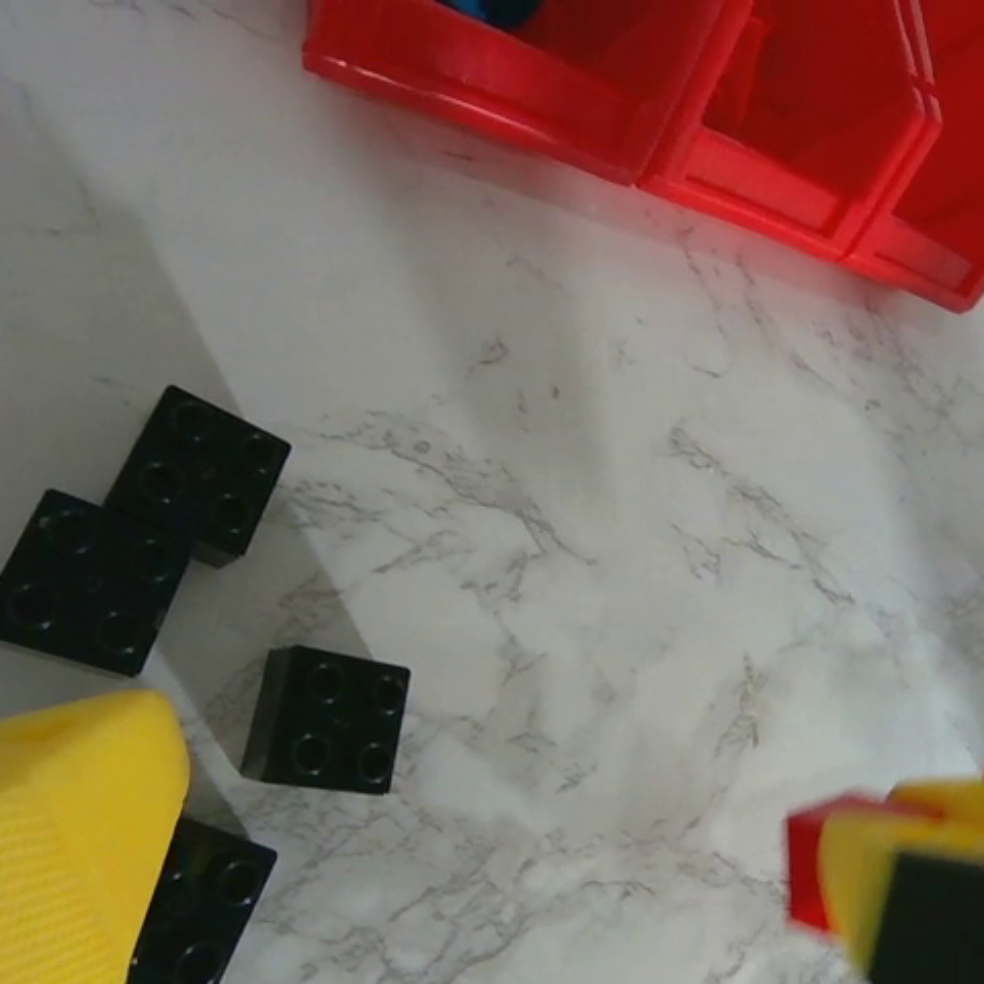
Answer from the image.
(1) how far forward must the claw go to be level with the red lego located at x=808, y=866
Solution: 7.4 cm
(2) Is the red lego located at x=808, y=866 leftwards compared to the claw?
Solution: no
